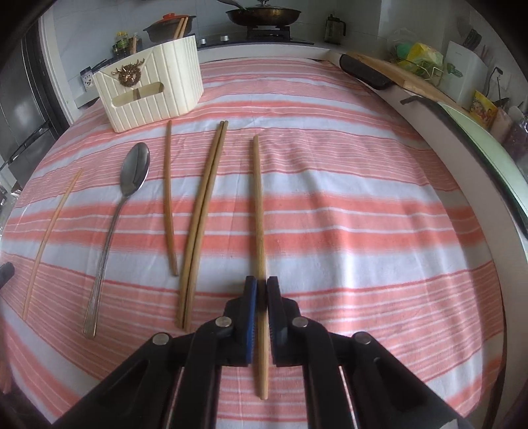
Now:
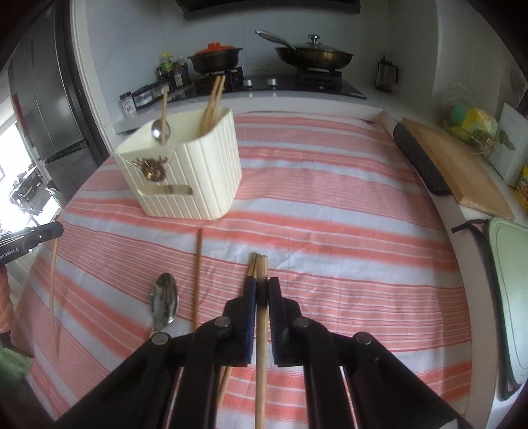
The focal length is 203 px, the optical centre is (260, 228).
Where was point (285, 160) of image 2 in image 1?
[241, 79]
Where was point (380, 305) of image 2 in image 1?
[351, 145]
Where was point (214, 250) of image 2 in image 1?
[183, 129]
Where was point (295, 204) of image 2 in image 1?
[253, 95]
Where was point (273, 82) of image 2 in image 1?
[225, 39]
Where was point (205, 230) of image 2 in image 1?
[174, 121]
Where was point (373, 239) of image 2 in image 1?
[329, 110]
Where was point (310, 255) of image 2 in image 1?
[272, 118]
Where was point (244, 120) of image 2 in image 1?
[201, 67]
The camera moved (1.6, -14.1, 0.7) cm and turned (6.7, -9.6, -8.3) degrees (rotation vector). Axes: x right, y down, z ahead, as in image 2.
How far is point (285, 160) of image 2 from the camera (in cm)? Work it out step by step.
In image 1: (241, 79)
Lens distortion: too large to triangulate
Depth: about 36.4 cm
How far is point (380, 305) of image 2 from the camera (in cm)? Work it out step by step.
In image 1: (351, 145)
Lens distortion: too large to triangulate
Depth: about 18.6 cm
